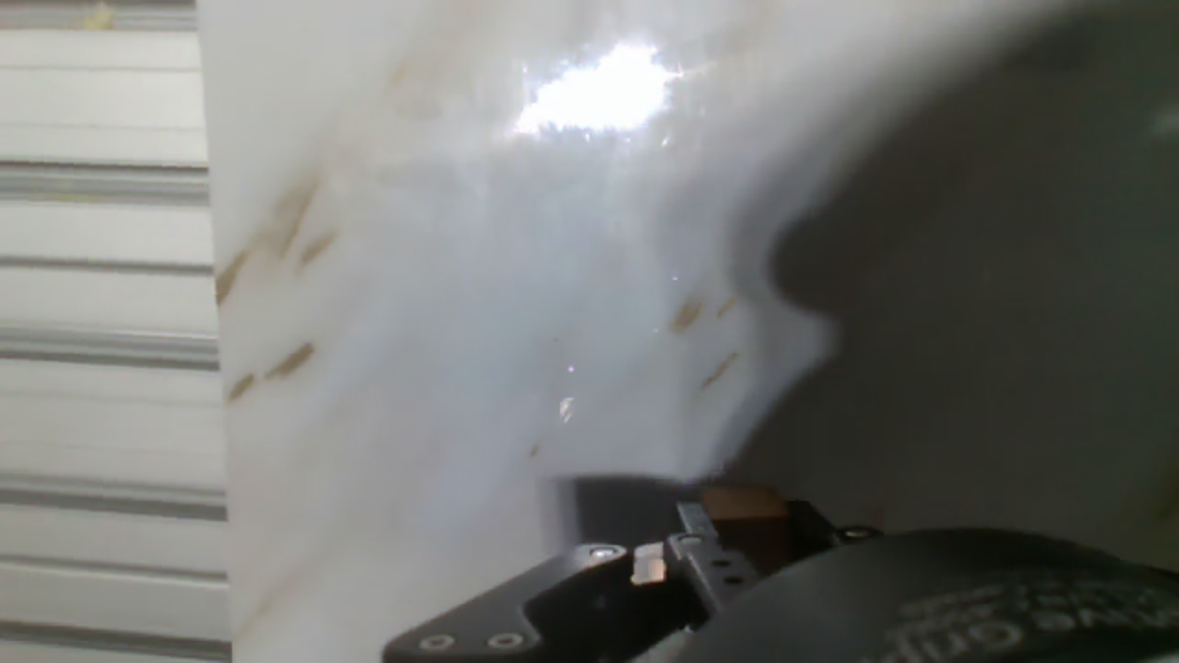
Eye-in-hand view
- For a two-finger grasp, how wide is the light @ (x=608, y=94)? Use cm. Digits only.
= 1.6
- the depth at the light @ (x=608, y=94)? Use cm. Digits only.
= 20.7
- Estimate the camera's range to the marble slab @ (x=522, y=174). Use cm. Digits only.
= 21.2
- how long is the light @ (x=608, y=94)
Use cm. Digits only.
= 3.6
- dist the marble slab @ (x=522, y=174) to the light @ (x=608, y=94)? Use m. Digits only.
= 0.029
